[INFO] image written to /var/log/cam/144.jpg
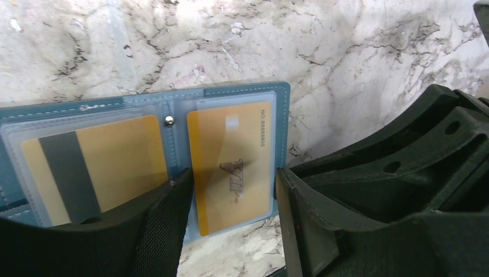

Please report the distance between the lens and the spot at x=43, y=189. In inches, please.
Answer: 4.4 inches
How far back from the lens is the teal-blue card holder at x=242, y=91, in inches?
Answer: 6.0 inches
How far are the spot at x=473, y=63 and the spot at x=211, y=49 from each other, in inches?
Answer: 13.9 inches
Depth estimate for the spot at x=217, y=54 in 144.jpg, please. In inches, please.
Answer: 5.6 inches
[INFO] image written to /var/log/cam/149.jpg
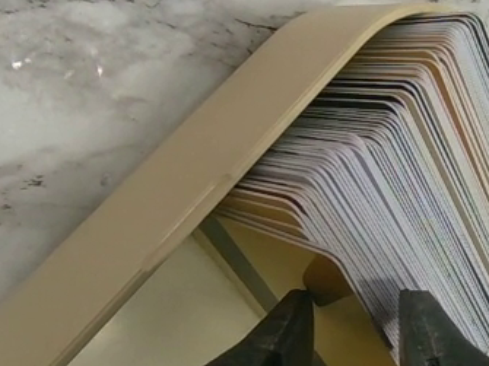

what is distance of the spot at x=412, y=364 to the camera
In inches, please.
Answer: 3.6 inches
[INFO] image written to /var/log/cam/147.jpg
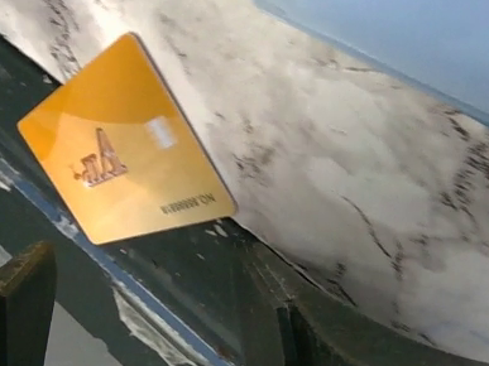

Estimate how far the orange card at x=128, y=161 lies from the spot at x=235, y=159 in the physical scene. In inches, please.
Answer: 1.6 inches
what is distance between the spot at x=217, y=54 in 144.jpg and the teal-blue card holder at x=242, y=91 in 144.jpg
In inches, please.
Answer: 1.0 inches
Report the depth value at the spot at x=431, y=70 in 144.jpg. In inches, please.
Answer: 10.5 inches
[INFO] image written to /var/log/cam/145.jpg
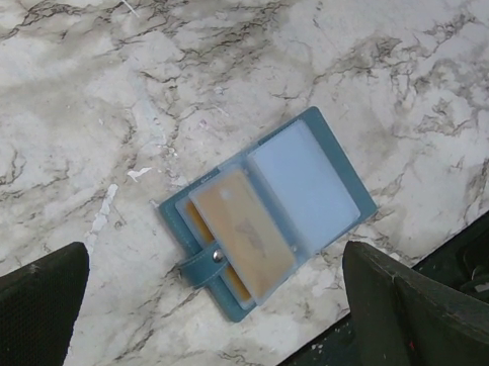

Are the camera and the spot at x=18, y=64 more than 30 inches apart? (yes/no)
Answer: No
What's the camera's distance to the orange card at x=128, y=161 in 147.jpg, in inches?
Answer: 6.4 inches
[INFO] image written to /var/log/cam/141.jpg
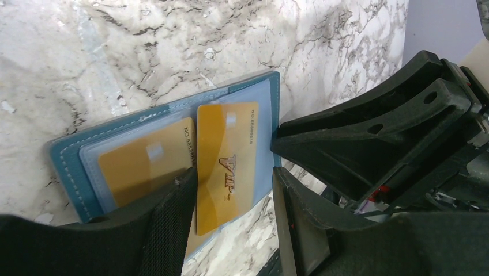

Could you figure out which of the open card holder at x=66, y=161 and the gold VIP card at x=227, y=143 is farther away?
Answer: The gold VIP card
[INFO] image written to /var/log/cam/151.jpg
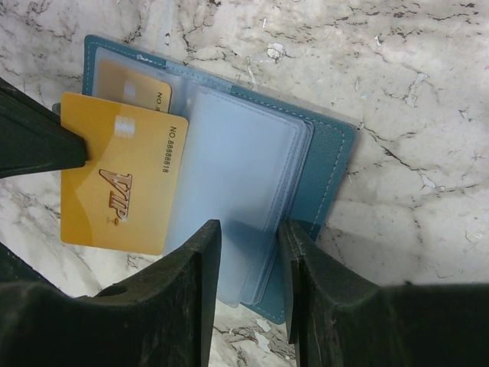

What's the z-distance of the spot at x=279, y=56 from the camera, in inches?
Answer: 5.5 inches
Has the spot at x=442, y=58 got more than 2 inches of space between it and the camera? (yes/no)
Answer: Yes
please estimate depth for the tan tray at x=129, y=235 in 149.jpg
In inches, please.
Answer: 5.4 inches
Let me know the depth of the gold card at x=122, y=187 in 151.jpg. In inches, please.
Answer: 6.6 inches
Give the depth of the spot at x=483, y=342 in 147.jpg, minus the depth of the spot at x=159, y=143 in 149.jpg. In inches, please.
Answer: -2.1 inches
